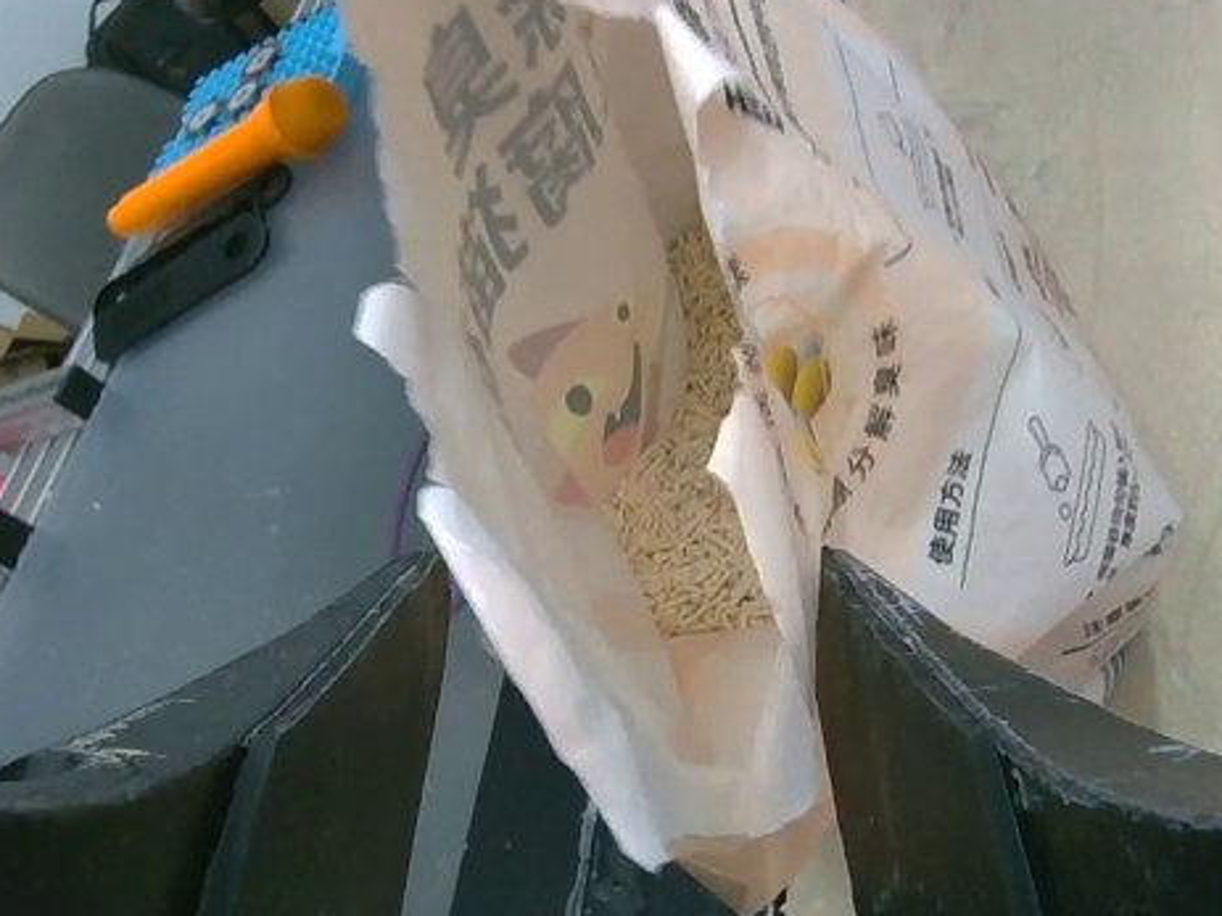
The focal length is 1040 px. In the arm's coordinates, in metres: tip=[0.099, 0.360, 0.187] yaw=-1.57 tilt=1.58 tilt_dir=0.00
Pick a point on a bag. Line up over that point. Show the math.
Bag: at (513, 59)
Going straight down, the gripper lands at: (961, 890)
Offset right in the image ~ 0.005 m (measured parallel to the ground, though from here the point appears left of the landing spot)
Offset up in the image ~ 0.070 m
Image right, in the arm's axes = (cos(yaw), sin(yaw)) = (cos(-1.57), sin(-1.57)) = (0.001, -1.000)
Image up, in the arm's axes = (-sin(yaw), cos(yaw)) = (1.000, 0.001)
Move = offset right * image right + offset up * image up = 0.005 * (0.001, -1.000) + 0.070 * (1.000, 0.001) = (0.070, -0.005) m
Goal = tip + move = (0.099, 0.360) + (0.070, -0.005) = (0.169, 0.355) m
Distance to move = sqrt(0.070**2 + (-0.005)**2) = 0.070 m
Lined up to begin with (within 0.02 m)? 0.070 >= 0.02, so no
